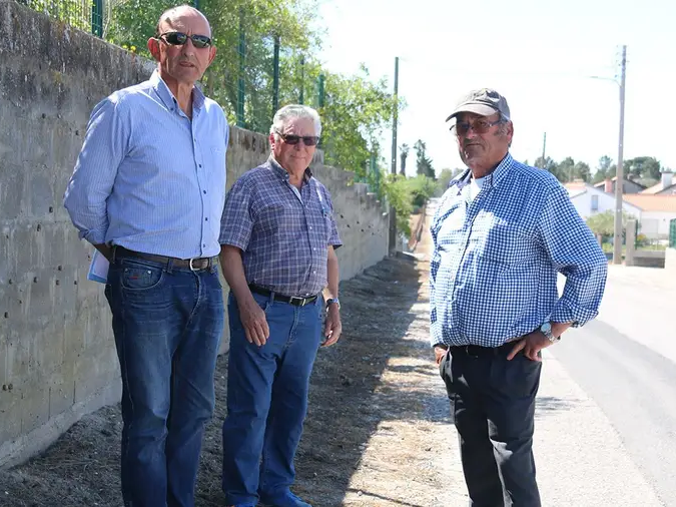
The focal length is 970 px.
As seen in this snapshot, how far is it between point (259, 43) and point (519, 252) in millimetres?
9164

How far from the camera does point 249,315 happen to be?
4.60 meters

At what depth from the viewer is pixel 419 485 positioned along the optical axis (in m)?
5.74

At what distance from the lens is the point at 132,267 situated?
384cm

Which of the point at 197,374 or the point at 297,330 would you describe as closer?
the point at 197,374

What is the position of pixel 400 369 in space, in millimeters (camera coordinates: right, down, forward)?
(642, 1196, 10021)

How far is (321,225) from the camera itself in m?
4.98

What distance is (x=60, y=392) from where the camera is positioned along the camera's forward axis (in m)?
5.49

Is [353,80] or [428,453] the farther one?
[353,80]

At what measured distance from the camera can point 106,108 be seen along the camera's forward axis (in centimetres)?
384

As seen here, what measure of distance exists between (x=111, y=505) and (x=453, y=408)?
1.76 meters

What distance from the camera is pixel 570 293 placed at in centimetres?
387

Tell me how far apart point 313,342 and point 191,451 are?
99 centimetres

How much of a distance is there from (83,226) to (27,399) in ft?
5.13

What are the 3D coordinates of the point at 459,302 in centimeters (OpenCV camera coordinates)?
(50, 20, 398)

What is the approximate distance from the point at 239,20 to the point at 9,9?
21.1 ft

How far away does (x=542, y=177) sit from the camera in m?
3.95

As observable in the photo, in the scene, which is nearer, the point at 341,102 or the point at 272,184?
the point at 272,184

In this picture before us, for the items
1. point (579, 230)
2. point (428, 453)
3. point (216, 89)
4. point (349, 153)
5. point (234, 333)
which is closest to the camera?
point (579, 230)

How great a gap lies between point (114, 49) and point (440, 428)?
3583 millimetres

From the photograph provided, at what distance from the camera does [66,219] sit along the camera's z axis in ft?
18.1

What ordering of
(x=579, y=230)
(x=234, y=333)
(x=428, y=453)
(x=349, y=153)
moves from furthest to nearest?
(x=349, y=153), (x=428, y=453), (x=234, y=333), (x=579, y=230)

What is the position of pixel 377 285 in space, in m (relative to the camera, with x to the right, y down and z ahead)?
(0.82, 0.67, 20.45)
